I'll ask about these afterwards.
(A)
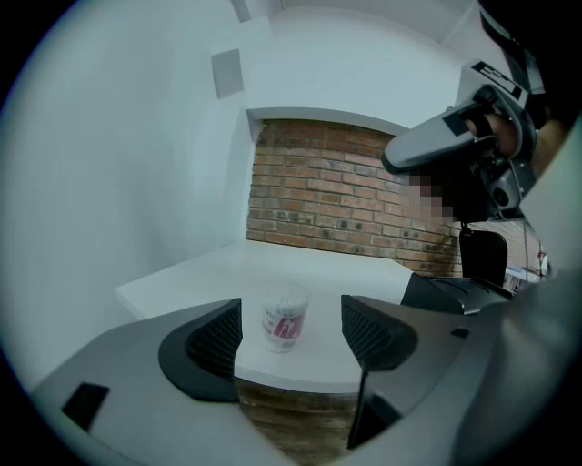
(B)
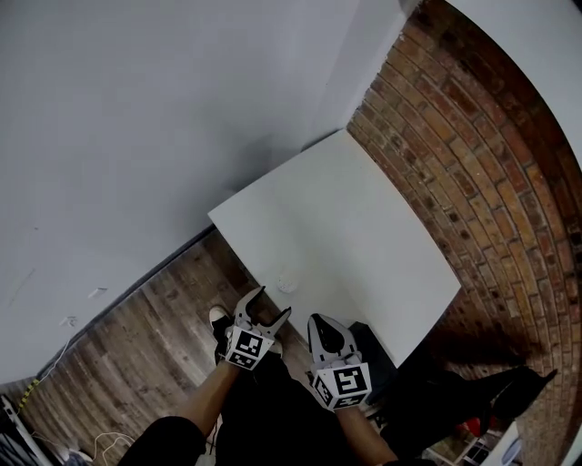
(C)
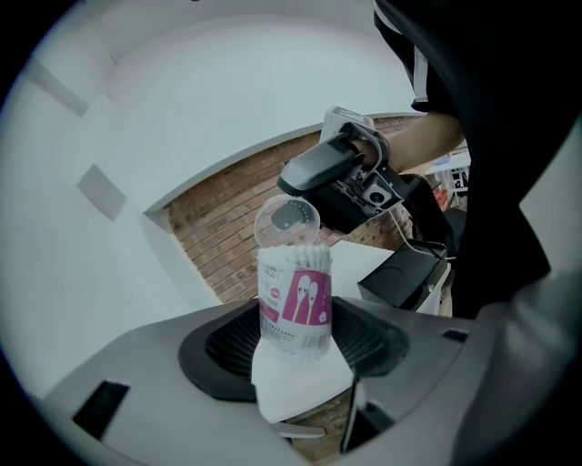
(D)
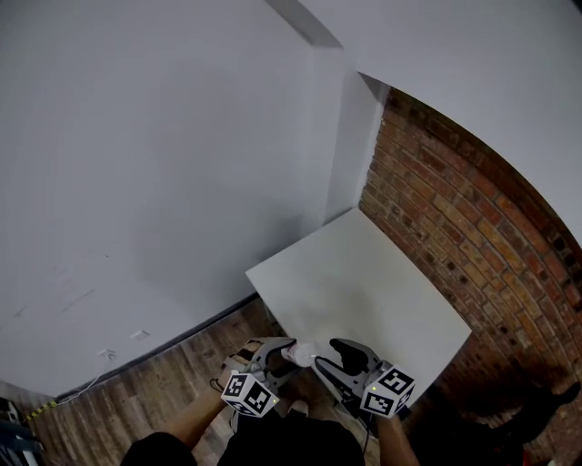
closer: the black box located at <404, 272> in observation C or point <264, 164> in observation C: The black box located at <404, 272> in observation C
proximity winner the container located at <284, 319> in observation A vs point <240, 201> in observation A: The container located at <284, 319> in observation A
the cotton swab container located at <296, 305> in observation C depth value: 7.0 cm
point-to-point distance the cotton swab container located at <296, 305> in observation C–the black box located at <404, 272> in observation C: 36.6 cm
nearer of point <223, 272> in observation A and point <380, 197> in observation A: Point <223, 272> in observation A
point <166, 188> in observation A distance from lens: 35.9 cm
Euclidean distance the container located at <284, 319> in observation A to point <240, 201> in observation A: 60.3 cm
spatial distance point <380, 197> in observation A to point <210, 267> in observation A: 77.4 cm
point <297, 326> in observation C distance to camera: 6.9 cm
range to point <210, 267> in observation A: 32.1 cm
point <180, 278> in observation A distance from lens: 23.8 cm
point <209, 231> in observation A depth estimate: 51.0 cm
